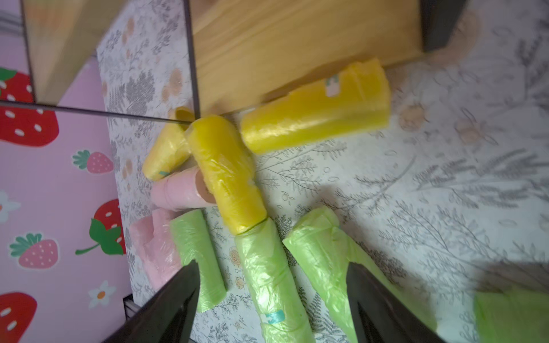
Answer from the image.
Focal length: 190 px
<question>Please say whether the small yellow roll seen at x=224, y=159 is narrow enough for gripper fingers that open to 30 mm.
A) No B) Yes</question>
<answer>A) No</answer>
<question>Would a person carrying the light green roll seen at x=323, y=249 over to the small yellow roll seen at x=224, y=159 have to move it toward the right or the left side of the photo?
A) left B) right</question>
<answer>A) left</answer>
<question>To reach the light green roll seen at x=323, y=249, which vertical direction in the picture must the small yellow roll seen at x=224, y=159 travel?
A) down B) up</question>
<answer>A) down</answer>
